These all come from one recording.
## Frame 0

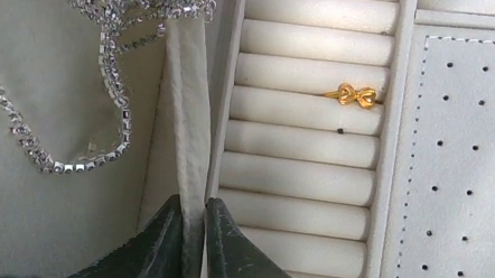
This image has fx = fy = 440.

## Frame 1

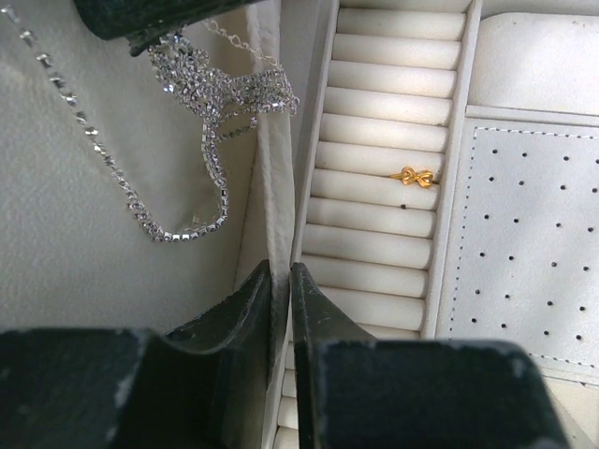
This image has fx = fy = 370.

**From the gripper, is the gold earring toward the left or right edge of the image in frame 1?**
Right

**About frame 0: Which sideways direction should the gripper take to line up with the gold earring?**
Right

